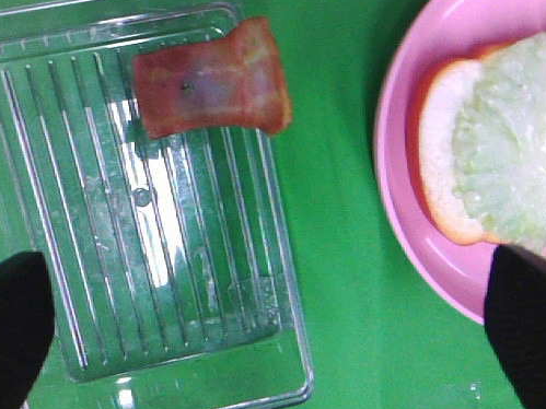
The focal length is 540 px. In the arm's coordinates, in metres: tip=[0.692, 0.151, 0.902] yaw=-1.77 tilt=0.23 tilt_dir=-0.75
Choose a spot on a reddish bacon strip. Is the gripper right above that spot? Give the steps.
Reddish bacon strip: at (225, 81)
Spot straight below the gripper: (224, 151)
Gap right in the picture ≈ 0.000 m
Gap up in the picture ≈ 0.037 m
Picture right, in the arm's axes = (cos(yaw), sin(yaw)) = (cos(-1.77), sin(-1.77)) = (-0.198, -0.980)
Picture up, in the arm's axes = (-sin(yaw), cos(yaw)) = (0.980, -0.198)
Move = gap right × picture right + gap up × picture up = 0.000 × (-0.198, -0.980) + 0.037 × (0.980, -0.198) = (0.036, -0.007) m
New position = tip + move = (0.692, 0.151) + (0.036, -0.007) = (0.728, 0.144) m
Length of the move = √(0.036² + (-0.007)²) = 0.037 m
Lined up (within 0.02 m)? 0.037 ≥ 0.02, so no
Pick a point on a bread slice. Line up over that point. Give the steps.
Bread slice: at (452, 81)
Spot straight below the gripper: (224, 151)
Gap right in the picture ≈ 0.110 m
Gap up in the picture ≈ 0.040 m
Picture right, in the arm's axes = (cos(yaw), sin(yaw)) = (cos(-1.77), sin(-1.77)) = (-0.198, -0.980)
Picture up, in the arm's axes = (-sin(yaw), cos(yaw)) = (0.980, -0.198)
Move = gap right × picture right + gap up × picture up = 0.110 × (-0.198, -0.980) + 0.040 × (0.980, -0.198) = (0.017, -0.116) m
New position = tip + move = (0.692, 0.151) + (0.017, -0.116) = (0.709, 0.035) m
Length of the move = √(0.017² + (-0.116)²) = 0.117 m
Already lined up (within 0.02 m)? 0.117 ≥ 0.02, so no
